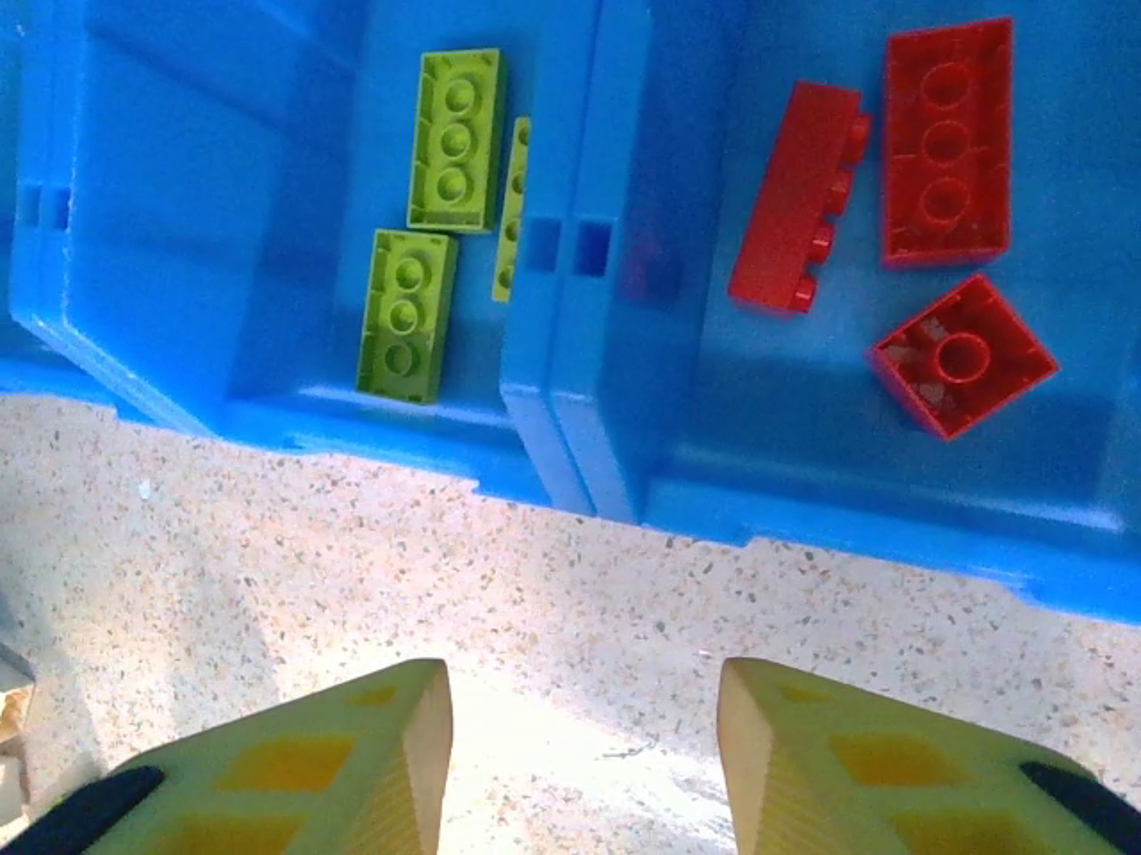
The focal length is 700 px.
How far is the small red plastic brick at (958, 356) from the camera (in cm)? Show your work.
True size: about 3.2 cm
Endpoints: (926, 311), (996, 409)
Size in pixels = sqrt((996 - 926)^2 + (409 - 311)^2) = 120 px
Distance = focal length * true size / size in pixels = 700 * 3.2 / 120 = 18.7 cm
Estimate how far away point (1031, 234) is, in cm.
20.9
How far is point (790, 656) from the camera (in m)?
0.24
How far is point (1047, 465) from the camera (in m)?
0.21
